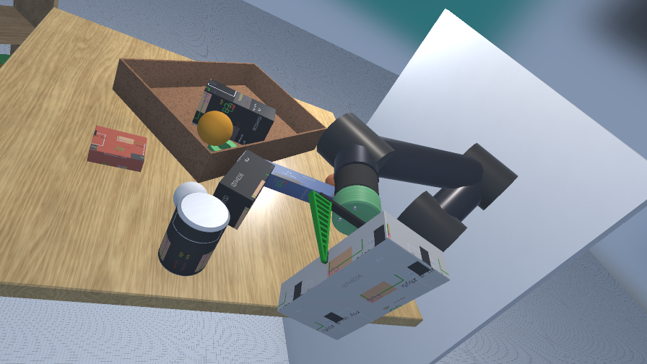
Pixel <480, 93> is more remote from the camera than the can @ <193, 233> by 0.456 meters.
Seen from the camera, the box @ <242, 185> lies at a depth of 0.666 meters.
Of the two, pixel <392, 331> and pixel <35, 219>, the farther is pixel <392, 331>.
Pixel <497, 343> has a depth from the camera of 2.206 meters.
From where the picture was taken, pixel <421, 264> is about 0.363 meters away.
